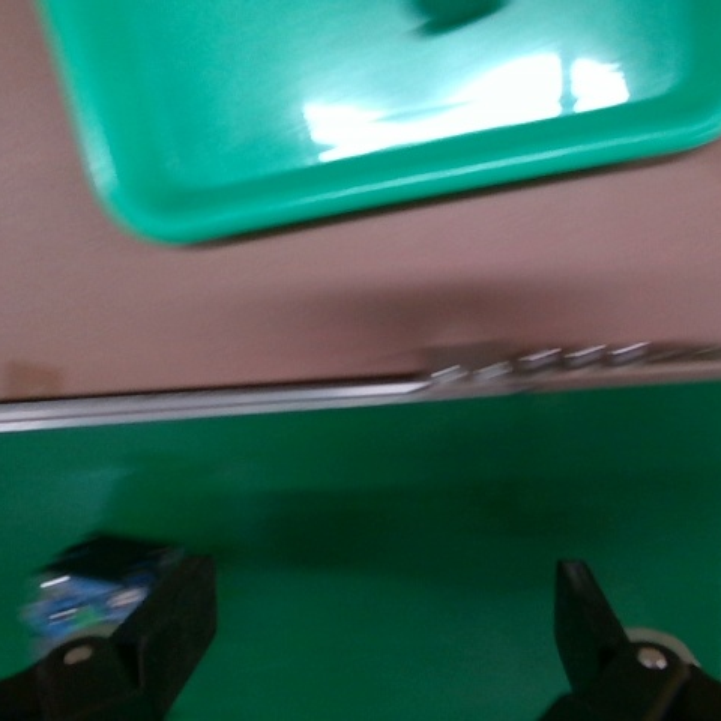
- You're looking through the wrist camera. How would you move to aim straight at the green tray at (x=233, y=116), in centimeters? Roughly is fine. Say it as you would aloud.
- Left by seven centimetres, up by fifteen centimetres.
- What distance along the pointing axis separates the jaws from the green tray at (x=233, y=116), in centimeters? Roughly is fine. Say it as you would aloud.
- Nine centimetres.
